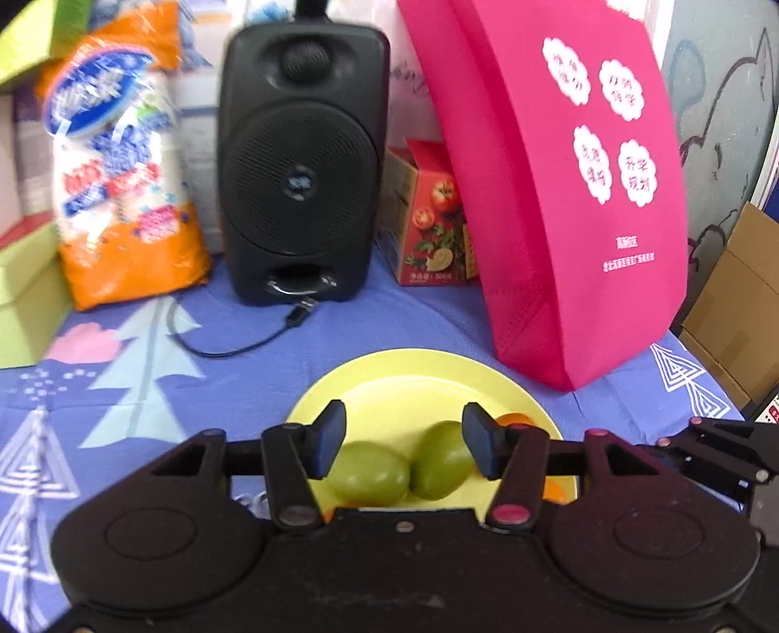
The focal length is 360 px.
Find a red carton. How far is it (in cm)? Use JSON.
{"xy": [423, 236], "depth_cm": 31.9}
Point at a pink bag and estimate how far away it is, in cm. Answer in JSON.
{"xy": [550, 100], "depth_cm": 23.9}
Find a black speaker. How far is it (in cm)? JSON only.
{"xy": [306, 84], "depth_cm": 20.5}
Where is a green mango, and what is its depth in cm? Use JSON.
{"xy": [442, 462], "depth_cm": 18.0}
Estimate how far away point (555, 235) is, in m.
0.23
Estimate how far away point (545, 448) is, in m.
0.09
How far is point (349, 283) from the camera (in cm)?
31.0
